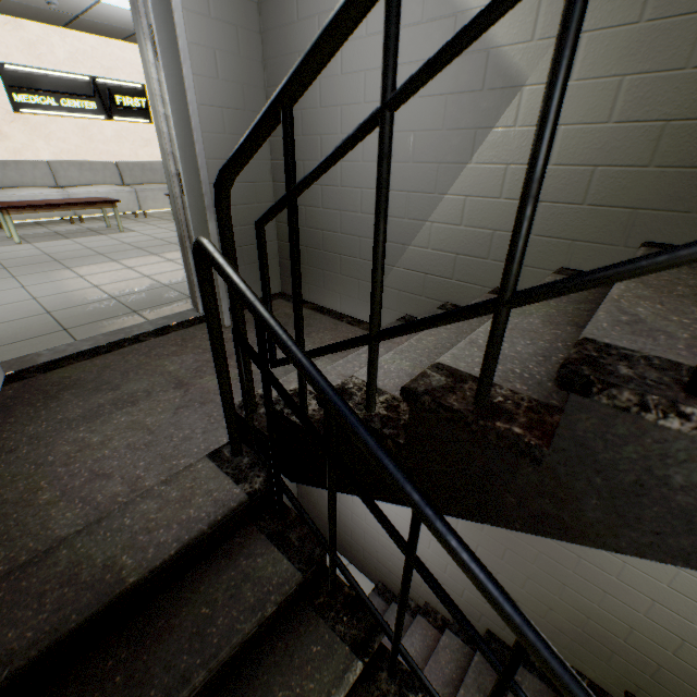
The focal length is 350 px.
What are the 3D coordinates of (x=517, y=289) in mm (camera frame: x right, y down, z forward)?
(983, -345, 2023)

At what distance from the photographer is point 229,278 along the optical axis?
106 centimetres

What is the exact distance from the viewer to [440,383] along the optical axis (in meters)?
0.85

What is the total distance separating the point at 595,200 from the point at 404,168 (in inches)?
42.9

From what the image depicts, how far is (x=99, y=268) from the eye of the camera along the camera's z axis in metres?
4.18

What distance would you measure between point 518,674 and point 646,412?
3534mm

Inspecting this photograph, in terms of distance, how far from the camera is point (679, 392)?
52cm

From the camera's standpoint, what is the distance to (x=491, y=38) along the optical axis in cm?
170

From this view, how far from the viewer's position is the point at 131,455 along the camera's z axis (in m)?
1.56

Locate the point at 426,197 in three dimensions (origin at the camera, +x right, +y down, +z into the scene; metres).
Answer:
(0.49, -0.95, 2.20)

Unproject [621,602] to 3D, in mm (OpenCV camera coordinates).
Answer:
(1781, 1660, 2275)

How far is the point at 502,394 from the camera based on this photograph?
2.67 feet

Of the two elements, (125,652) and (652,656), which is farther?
(652,656)

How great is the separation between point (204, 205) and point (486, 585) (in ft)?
8.22

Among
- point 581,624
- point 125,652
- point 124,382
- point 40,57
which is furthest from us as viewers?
point 40,57

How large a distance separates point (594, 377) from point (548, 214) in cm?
157

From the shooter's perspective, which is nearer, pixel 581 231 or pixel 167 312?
pixel 581 231

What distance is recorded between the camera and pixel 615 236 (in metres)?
1.65

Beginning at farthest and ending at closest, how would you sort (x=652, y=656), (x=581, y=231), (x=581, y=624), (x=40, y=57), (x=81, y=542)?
(x=40, y=57) > (x=581, y=624) > (x=652, y=656) > (x=581, y=231) > (x=81, y=542)

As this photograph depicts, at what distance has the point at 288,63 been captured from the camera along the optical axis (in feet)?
8.30

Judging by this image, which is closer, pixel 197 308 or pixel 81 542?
pixel 81 542

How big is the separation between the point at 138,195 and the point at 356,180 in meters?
7.16

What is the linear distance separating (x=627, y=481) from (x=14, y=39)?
1020 cm
